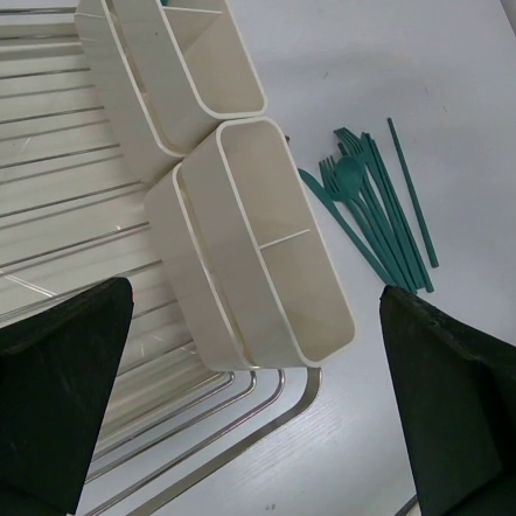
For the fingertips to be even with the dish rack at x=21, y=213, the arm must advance 4.7 inches.
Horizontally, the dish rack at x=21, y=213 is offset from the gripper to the left.
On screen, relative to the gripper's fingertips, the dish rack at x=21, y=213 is higher.
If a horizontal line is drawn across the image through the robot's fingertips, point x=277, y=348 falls below it.
